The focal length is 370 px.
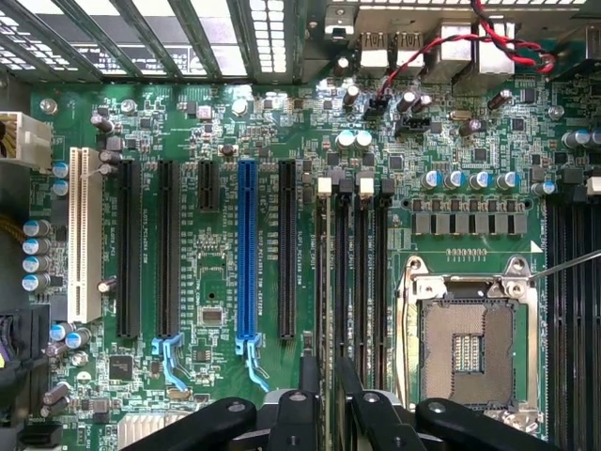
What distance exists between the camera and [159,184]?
7.52 inches

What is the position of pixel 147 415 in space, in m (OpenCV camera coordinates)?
(-0.079, 0.097, 0.191)

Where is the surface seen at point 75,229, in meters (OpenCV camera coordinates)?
(-0.110, 0.000, 0.180)

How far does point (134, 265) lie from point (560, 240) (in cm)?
22.6

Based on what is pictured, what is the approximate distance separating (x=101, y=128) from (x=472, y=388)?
0.237m

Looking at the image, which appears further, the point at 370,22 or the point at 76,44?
the point at 76,44

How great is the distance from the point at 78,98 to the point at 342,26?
0.142 m

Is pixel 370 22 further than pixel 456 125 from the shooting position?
No

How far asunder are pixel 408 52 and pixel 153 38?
0.120 metres

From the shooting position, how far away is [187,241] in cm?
19.5

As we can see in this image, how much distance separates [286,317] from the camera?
19.3cm

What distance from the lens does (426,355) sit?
195 mm

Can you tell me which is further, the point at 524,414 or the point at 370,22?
the point at 524,414

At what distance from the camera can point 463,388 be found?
195 millimetres

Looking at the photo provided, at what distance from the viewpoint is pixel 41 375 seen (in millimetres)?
186

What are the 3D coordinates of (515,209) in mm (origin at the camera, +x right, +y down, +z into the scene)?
(117, -11, 199)

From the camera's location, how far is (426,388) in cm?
19.4

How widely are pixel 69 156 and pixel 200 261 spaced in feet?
0.290

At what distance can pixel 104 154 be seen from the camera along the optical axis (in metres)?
0.185

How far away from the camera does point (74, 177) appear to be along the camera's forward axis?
18.0cm

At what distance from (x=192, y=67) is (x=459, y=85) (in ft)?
0.460
